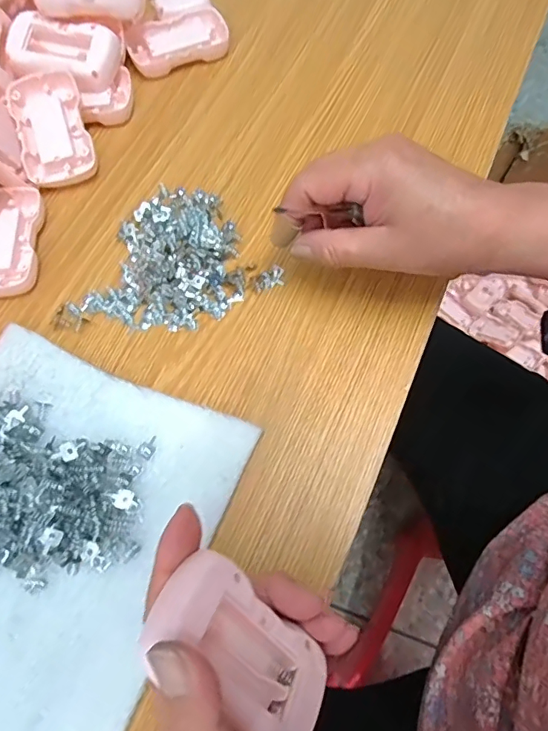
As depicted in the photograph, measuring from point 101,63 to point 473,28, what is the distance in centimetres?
32.7

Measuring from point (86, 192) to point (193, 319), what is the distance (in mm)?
152

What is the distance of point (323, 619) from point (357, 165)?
231 millimetres

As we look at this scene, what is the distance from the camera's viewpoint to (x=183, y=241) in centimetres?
35.1

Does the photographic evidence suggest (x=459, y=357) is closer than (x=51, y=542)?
No

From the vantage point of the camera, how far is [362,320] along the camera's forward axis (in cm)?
32.8

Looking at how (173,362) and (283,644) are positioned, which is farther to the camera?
(173,362)

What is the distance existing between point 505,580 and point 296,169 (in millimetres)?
332

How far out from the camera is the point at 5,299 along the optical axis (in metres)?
0.348

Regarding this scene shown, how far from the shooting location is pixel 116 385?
1.014 feet

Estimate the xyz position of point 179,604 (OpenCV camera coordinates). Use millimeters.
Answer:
(-37, 94, 191)

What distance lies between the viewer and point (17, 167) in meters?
0.373

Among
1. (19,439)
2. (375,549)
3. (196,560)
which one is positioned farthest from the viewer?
(375,549)

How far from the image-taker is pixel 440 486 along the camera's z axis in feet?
1.794

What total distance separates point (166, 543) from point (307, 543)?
9.2 cm

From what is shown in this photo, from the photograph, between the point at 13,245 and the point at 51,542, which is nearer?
the point at 51,542

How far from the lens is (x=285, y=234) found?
305mm

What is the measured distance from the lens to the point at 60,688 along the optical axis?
24.9cm

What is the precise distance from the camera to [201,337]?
329mm

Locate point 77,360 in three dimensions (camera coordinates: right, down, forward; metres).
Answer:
(-0.128, -0.003, 0.319)

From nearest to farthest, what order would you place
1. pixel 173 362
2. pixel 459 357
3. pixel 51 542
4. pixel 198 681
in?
pixel 198 681, pixel 51 542, pixel 173 362, pixel 459 357

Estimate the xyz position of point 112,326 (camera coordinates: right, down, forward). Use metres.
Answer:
(-0.111, -0.027, 0.335)

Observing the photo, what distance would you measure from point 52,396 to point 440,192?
25.9 centimetres
